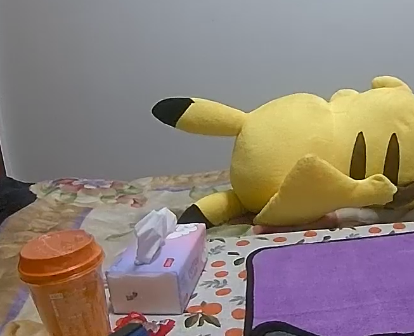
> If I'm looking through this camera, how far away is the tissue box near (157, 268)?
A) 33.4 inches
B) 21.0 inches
B
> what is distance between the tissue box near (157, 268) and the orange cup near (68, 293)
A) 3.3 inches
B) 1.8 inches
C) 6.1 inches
C
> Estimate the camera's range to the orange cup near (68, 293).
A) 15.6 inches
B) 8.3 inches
A
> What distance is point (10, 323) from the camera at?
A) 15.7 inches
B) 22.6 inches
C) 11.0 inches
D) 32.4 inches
B
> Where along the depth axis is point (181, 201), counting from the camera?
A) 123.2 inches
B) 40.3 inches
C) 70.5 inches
B
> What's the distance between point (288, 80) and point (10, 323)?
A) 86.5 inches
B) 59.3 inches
B
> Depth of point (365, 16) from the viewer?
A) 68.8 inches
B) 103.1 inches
A
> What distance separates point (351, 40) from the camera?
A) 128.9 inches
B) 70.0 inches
B
